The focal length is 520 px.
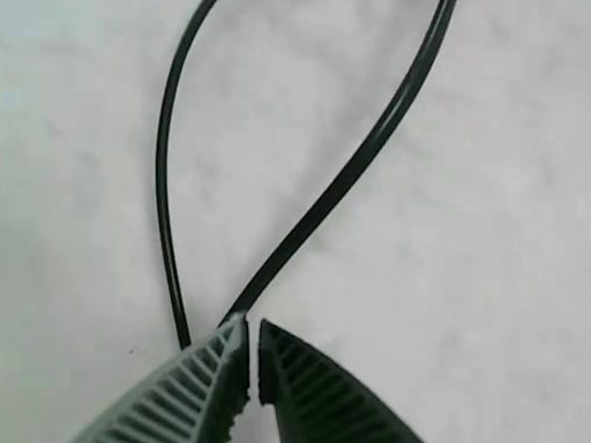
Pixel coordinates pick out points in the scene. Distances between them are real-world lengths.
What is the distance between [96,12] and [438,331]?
6.00 inches

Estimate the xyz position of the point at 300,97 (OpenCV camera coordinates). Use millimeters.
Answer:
(2, -40, 168)

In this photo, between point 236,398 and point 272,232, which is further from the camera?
point 272,232

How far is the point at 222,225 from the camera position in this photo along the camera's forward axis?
6.47 inches

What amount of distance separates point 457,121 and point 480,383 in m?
0.077

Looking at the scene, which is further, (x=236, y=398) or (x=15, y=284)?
(x=15, y=284)

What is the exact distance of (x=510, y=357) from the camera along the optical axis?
0.480 ft

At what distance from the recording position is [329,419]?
9.7cm

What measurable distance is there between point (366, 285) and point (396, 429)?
2.59 inches

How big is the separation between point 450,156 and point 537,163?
24mm

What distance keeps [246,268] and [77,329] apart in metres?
0.058

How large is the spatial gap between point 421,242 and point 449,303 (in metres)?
0.019

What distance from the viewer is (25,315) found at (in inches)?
6.55

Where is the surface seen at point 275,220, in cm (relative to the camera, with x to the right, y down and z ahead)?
(-0.6, 0.0, 16.3)

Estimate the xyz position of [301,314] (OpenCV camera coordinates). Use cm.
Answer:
(0.2, 2.8, 15.8)

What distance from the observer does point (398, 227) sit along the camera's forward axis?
15.7 cm

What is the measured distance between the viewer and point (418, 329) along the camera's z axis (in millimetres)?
151

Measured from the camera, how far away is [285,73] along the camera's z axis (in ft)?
0.557

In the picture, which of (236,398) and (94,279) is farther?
(94,279)

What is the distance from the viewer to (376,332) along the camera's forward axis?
153 mm

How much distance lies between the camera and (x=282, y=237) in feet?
0.530
